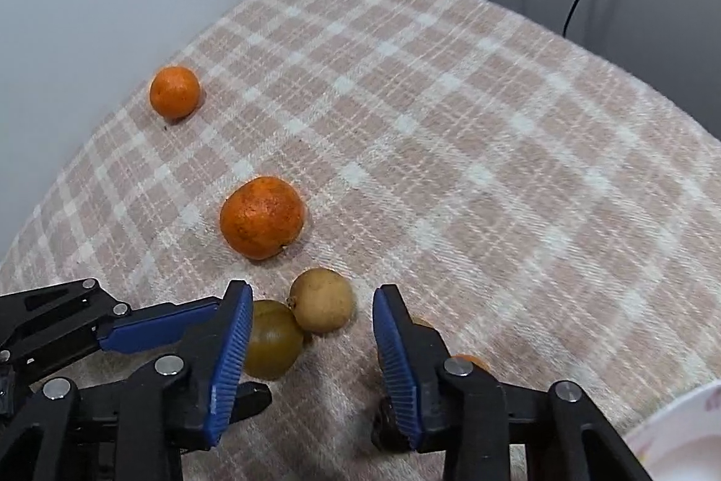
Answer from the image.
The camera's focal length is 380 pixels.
1. Estimate the true distance between the green-brown fruit @ <276, 335> and the small brown fruit @ <321, 296>. A rough figure will do. Answer in a sentence.
The distance is about 1 inch.
2. Can I get the width of the small brown fruit @ <321, 296>? A rough figure will do. Tell me briefly.
About 1 inch.
3. Need depth of the small brown fruit @ <321, 296> from the camera. A rough figure will do. Answer in a sentence.
It's about 6 inches away.
